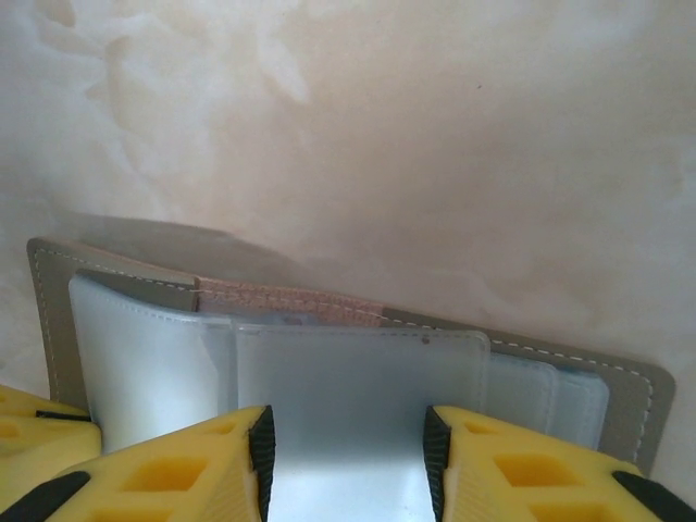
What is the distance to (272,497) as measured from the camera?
4.18 inches

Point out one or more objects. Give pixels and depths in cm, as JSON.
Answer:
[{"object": "pinkish-tan strip", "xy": [285, 301], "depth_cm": 10.3}]

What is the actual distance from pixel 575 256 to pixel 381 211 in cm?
4.0

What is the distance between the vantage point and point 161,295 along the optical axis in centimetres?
11.1

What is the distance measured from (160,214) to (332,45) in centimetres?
6.1

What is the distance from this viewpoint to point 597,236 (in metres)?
0.083

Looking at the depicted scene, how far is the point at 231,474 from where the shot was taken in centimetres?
6.5

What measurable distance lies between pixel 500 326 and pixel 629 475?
0.035 metres

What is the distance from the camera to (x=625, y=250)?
8.1 cm

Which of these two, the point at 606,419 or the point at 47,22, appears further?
the point at 47,22

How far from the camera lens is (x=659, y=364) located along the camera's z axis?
3.26 inches

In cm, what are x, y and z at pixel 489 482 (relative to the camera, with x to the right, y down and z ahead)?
(2.0, 3.1, 6.0)

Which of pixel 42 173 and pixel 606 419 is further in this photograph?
pixel 42 173

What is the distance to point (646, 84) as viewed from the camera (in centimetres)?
7.6

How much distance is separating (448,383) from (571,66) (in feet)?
0.221

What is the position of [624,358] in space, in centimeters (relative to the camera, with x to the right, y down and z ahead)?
(5.5, 1.8, 8.4)

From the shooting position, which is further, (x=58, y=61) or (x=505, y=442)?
(x=58, y=61)

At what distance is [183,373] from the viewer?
10.5cm
